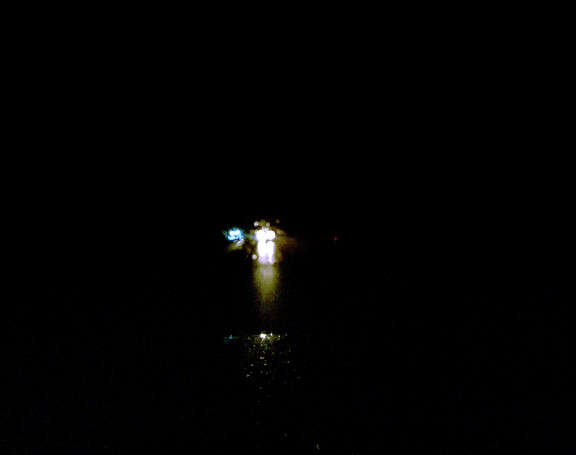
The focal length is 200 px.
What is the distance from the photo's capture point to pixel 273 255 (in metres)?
12.5

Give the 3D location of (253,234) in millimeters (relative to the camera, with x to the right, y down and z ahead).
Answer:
(-9176, 1322, 52481)

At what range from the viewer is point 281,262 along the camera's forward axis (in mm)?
10159

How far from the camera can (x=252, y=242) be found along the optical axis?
83.9 feet

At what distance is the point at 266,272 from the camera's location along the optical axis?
7.91 m

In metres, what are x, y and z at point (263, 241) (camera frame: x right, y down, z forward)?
(-3.50, 1.62, 27.95)

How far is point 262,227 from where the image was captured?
5970cm

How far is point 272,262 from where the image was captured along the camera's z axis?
1002 centimetres

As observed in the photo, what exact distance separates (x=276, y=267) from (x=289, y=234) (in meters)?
35.0

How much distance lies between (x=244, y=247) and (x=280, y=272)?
1057 centimetres

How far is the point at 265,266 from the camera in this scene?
360 inches

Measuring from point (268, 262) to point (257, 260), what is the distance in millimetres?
832

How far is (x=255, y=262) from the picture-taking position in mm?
10248

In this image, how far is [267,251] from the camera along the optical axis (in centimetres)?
1531

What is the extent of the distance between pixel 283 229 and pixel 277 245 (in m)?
23.8

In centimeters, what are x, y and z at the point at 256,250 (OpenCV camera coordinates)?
(-257, 164, 1571)
